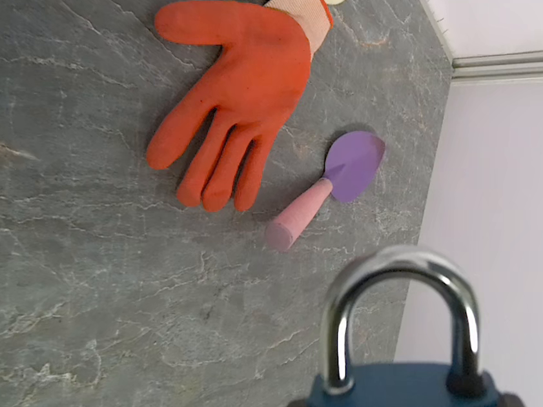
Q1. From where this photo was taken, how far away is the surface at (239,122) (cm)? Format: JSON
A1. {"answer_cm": 35.6}

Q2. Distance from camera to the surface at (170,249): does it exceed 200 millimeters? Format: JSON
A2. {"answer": true}

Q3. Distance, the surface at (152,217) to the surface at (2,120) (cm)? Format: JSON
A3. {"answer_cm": 9.9}

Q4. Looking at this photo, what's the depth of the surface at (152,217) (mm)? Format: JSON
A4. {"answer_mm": 336}

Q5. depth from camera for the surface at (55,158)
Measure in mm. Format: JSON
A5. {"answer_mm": 291}

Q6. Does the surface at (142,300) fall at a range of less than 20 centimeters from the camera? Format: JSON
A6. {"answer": false}

